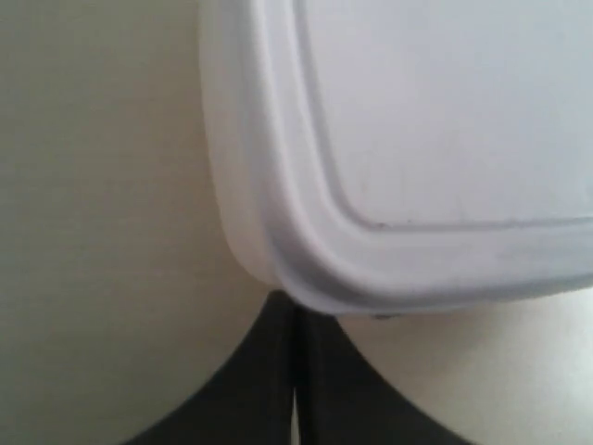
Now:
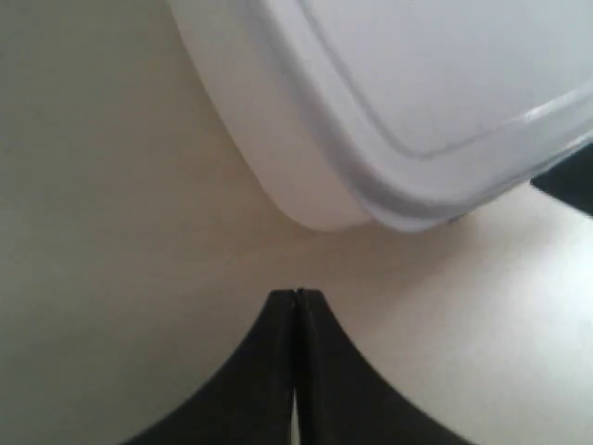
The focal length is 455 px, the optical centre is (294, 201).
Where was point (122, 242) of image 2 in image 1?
[166, 25]
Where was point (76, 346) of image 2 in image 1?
[117, 99]
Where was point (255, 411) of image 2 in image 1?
on the gripper
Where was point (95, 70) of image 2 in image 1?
out of view
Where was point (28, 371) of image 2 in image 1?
[73, 107]
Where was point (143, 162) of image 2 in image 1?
out of view
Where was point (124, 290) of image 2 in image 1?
[164, 65]
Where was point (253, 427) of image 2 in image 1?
on the gripper
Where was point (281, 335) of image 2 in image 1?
on the gripper
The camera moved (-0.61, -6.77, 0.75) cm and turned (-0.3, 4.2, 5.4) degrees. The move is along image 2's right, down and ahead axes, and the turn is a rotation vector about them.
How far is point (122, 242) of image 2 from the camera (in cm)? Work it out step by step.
Match in image 1: (166, 25)
Lens distortion: small
With the camera's turn undone = (166, 25) rotated by (0.3, -4.2, -5.4) degrees = (112, 33)
Shift in y = 33 − 242 = -209 px
Pixels from centre = 33 − 201 = -168 px
Depth = (focal length × move down − pixels from centre × move ahead) ÷ shift = (455 × (-6.77) − (-168) × 0.75) ÷ (-209) = (-3080.35 − (-126)) ÷ (-209) = -2954.35 ÷ (-209) = 14.1 cm
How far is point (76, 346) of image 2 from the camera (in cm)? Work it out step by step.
Match in image 1: (117, 99)
Lens distortion: small
With the camera's turn undone = (117, 99) rotated by (0.3, -4.2, -5.4) degrees = (68, 112)
Shift in y = 112 − 346 = -234 px
Pixels from centre = 112 − 201 = -89 px
Depth = (focal length × move down − pixels from centre × move ahead) ÷ shift = (455 × (-6.77) − (-89) × 0.75) ÷ (-234) = (-3080.35 − (-66.75)) ÷ (-234) = -3013.6 ÷ (-234) = 12.9 cm
